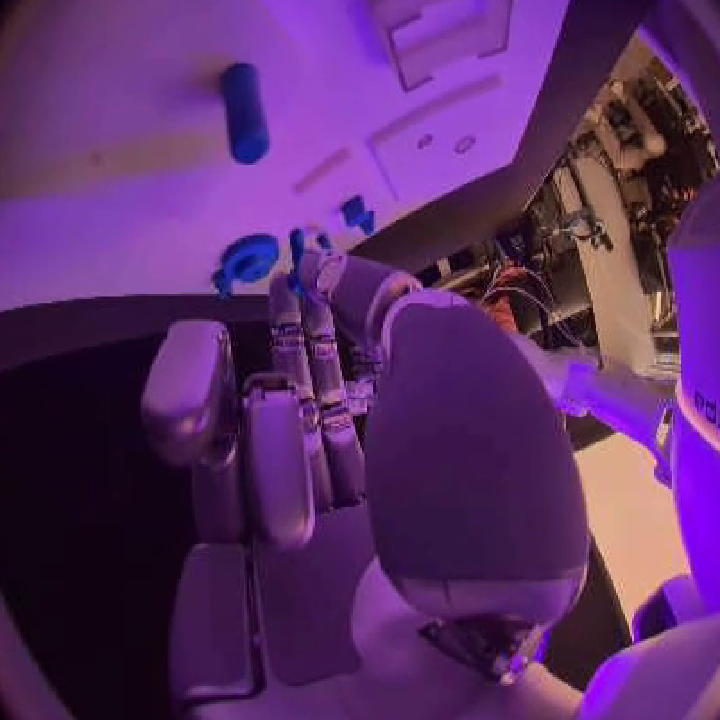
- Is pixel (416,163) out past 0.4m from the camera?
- no
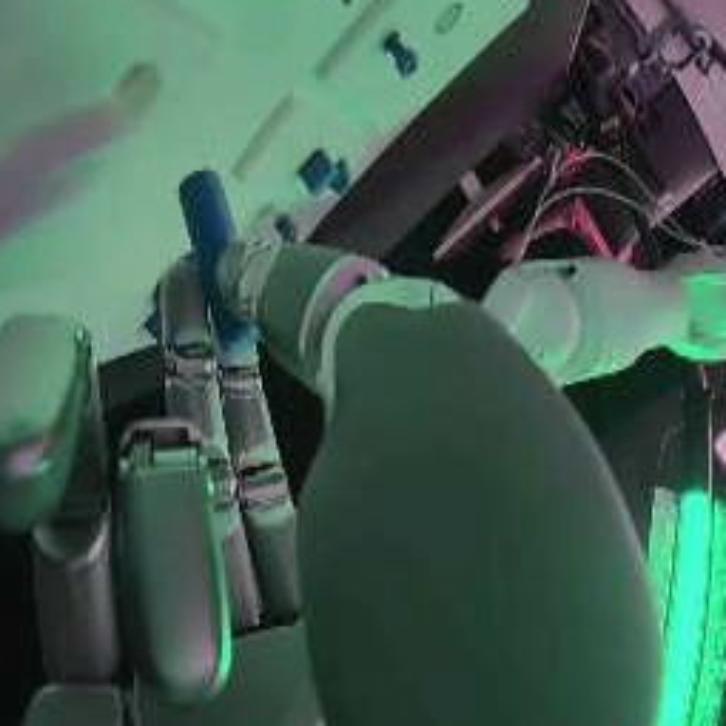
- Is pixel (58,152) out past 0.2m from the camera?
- no
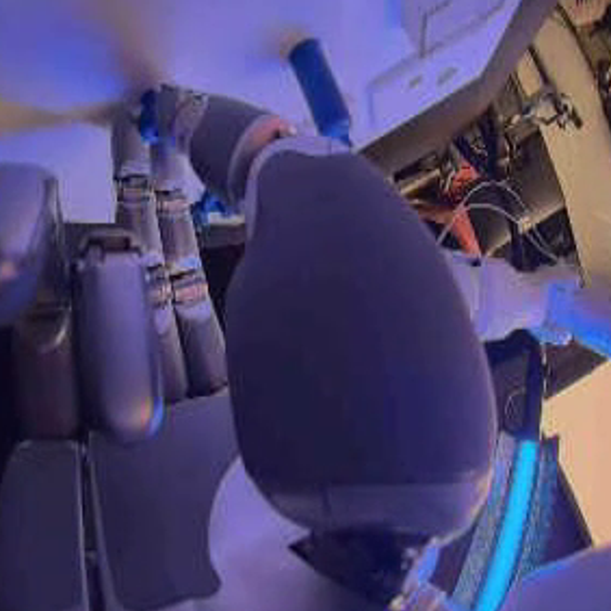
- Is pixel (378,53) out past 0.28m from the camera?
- no
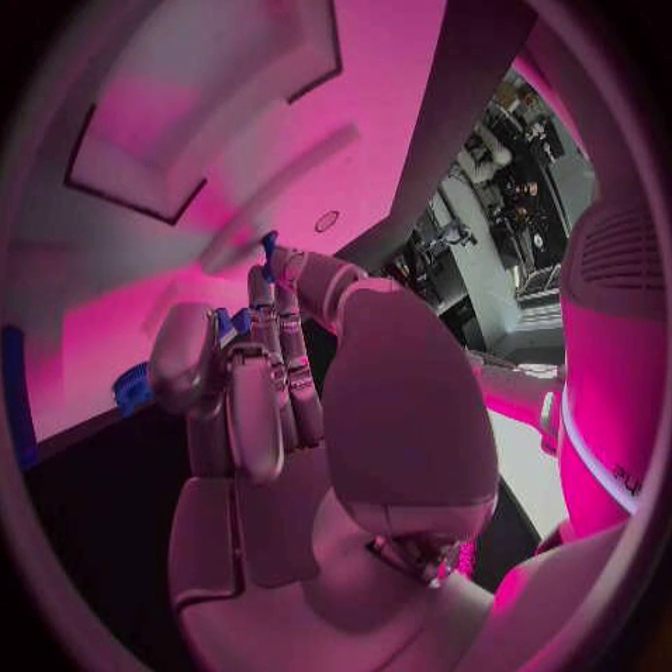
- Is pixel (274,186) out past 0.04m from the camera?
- yes
